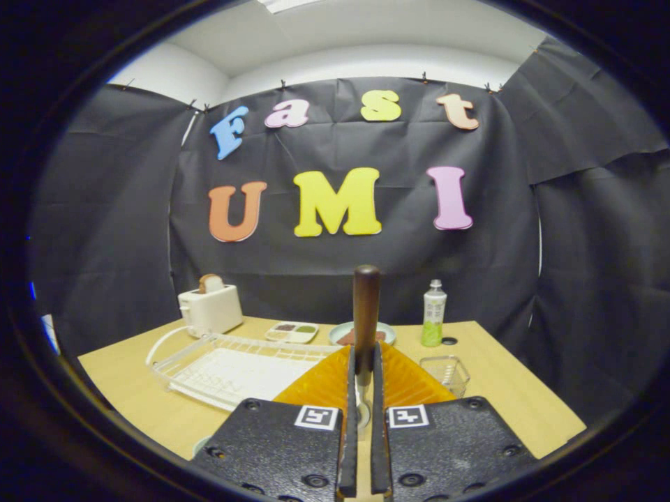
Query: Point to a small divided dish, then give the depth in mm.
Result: x=292, y=332, 695 millimetres
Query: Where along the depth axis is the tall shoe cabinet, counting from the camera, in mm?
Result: no tall shoe cabinet visible
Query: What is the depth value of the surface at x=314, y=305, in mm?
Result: 889
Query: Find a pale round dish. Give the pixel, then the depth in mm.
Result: x=340, y=334, 659 millimetres
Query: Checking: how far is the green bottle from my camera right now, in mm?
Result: 528
